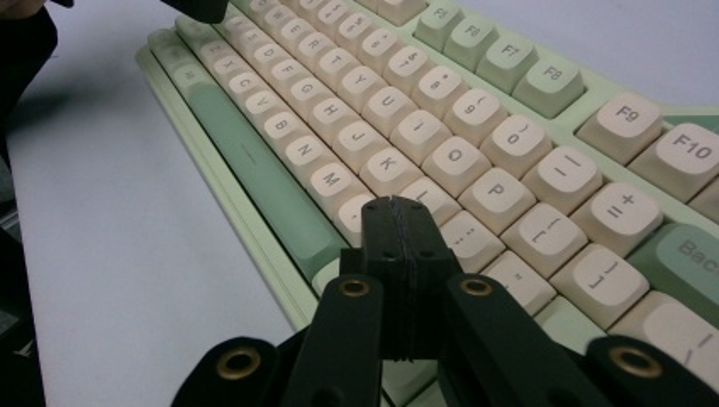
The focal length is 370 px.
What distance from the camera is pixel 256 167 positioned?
0.476ft

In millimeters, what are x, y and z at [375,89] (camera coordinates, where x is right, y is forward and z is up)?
(7, 153, 47)

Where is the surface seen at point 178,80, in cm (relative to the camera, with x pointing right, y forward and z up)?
(-9.2, 18.8, 6.3)

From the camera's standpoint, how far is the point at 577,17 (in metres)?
0.197

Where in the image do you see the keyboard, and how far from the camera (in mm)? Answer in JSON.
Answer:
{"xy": [441, 134], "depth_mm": 134}

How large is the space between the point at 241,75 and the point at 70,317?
13.2 centimetres

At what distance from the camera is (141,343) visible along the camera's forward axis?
0.478 feet

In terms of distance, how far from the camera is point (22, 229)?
19.1 centimetres

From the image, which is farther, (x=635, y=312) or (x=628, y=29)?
(x=628, y=29)

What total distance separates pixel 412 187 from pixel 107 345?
13.7 centimetres

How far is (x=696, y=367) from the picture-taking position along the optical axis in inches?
3.33

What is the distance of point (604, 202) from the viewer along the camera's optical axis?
10.6cm

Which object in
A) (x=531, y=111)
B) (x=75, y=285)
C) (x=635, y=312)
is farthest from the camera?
(x=75, y=285)

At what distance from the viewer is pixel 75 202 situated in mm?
194

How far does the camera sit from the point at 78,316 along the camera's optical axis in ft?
0.517

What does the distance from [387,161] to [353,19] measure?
3.33 inches

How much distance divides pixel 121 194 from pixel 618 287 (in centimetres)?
21.6

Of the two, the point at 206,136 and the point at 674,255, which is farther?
the point at 206,136
